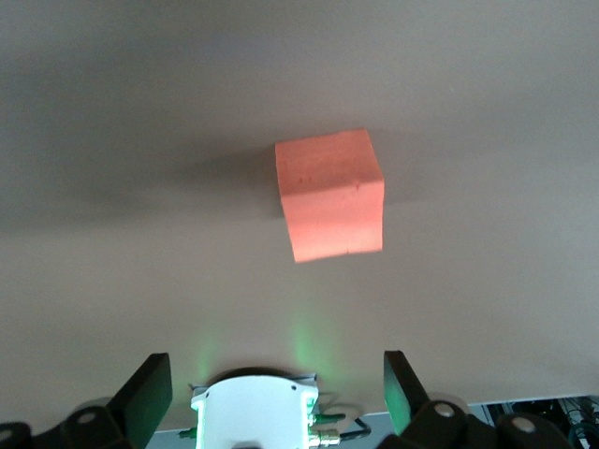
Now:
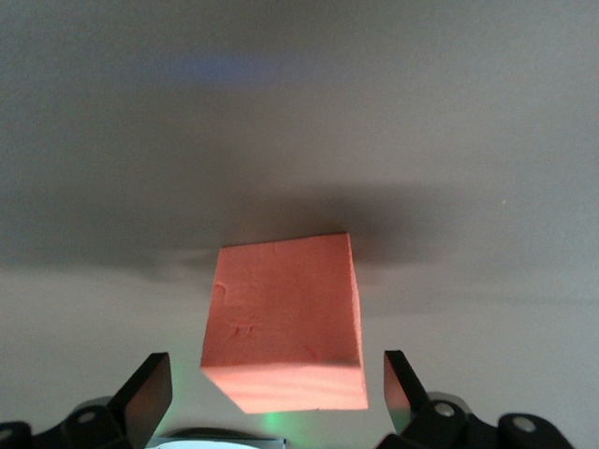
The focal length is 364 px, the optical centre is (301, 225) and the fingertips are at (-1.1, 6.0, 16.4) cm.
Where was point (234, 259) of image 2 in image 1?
[288, 147]
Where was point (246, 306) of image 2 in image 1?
[303, 168]
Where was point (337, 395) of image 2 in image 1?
[363, 228]
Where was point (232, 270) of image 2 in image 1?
[288, 153]
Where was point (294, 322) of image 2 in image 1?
[336, 170]
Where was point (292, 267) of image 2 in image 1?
[329, 147]
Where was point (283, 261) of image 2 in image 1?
[322, 145]
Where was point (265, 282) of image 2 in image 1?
[312, 156]
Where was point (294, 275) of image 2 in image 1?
[331, 150]
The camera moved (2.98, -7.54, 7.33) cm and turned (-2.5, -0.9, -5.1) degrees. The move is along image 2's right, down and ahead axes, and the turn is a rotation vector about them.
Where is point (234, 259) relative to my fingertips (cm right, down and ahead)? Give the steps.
Same point in image 1: (288, 147)
Lens distortion: small
Corrected for the turn = (288, 147) rotated by (2.5, 0.9, 5.1) degrees = (301, 130)
Disparity in y = 130 - 259 = -129 px
Pixels from centre = 130 - 225 = -95 px
Depth = (focal length × move down - pixels from centre × move ahead) / disparity = (364 × (-7.54) - (-95) × 7.33) / (-129) = (-2744.56 - (-696.35)) / (-129) = -2048.21 / (-129) = 15.9 cm
Right of the camera = (x - centre x) × depth / focal length = (234 - 301) × 15.9 / 364 = -2.9 cm
Down from the camera = (y - centre y) × depth / focal length = (259 - 225) × 15.9 / 364 = 1.5 cm
From the fingertips = (right, down, depth) - fingertips = (-2.9, 1.5, 15.9) - (-1.1, 6.0, 16.4) = (-1.8, -4.5, -0.5) cm
Between the fingers? no
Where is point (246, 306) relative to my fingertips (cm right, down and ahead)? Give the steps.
Same point in image 1: (303, 168)
Lens distortion: small
Corrected for the turn = (303, 168) rotated by (2.5, 0.9, 5.1) degrees = (315, 152)
Disparity in y = 152 - 306 = -154 px
Pixels from centre = 152 - 225 = -73 px
Depth = (focal length × move down - pixels from centre × move ahead) / disparity = (364 × (-7.54) - (-73) × 7.33) / (-154) = (-2744.56 - (-535.09)) / (-154) = -2209.47 / (-154) = 14.3 cm
Right of the camera = (x - centre x) × depth / focal length = (246 - 301) × 14.3 / 364 = -2.2 cm
Down from the camera = (y - centre y) × depth / focal length = (306 - 225) × 14.3 / 364 = 3.2 cm
From the fingertips = (right, down, depth) - fingertips = (-2.2, 3.2, 14.3) - (-1.1, 6.0, 16.4) = (-1.1, -2.8, -2.1) cm
Between the fingers? no
